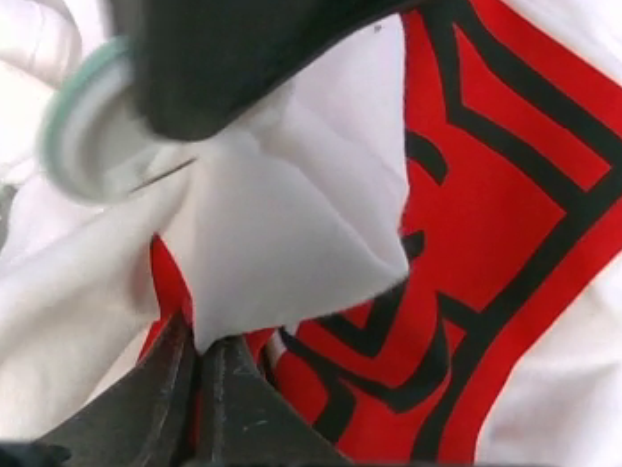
Prompt: The surface at (433, 43): how much farther than the surface at (130, 173)?
Response: Approx. 9.1 cm.

Prompt: Tell me how far into the scene the surface at (405, 401) sits, measured from the camera.
Response: Approx. 19.3 cm.

Prompt: What's the camera's distance to the surface at (202, 68)?
Response: Approx. 8.8 cm.

